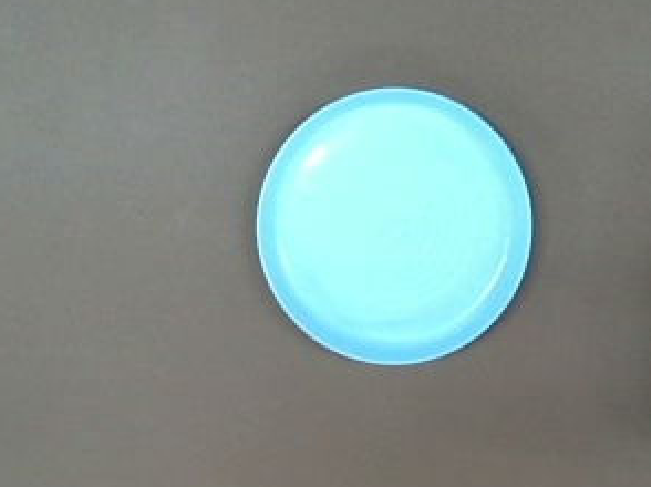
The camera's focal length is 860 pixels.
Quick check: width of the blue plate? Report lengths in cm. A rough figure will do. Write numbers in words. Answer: eighteen centimetres
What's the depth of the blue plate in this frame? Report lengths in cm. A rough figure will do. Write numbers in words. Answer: fifty-eight centimetres
